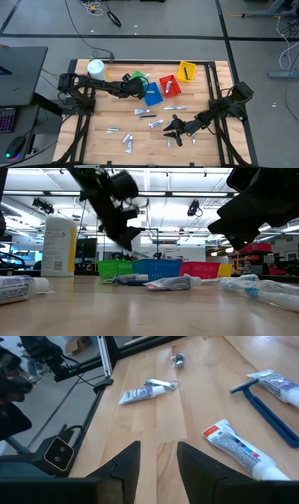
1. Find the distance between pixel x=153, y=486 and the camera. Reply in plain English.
18.8 cm.
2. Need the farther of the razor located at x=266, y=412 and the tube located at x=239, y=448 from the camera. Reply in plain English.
the razor
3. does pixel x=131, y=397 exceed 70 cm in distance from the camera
No.
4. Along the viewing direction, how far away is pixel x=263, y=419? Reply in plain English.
20.1 cm or so.
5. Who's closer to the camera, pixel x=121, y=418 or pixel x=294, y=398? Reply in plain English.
Pixel x=294, y=398 is in front.
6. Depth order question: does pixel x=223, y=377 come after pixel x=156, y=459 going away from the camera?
Yes.
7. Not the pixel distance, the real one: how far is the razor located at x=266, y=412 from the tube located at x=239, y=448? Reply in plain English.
Roughly 7.6 cm in a straight line.
